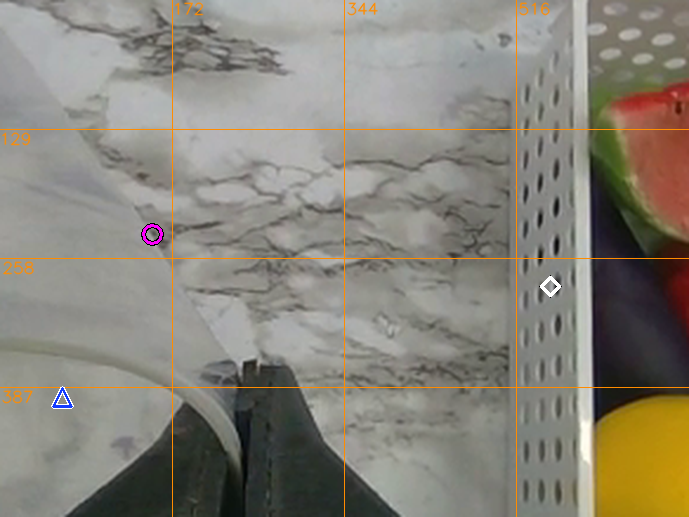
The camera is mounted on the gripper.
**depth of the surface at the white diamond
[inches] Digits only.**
13.7

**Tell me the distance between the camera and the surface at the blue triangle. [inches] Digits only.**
13.7

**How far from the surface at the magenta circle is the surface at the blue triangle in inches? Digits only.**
2.9

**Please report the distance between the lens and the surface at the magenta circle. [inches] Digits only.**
14.6

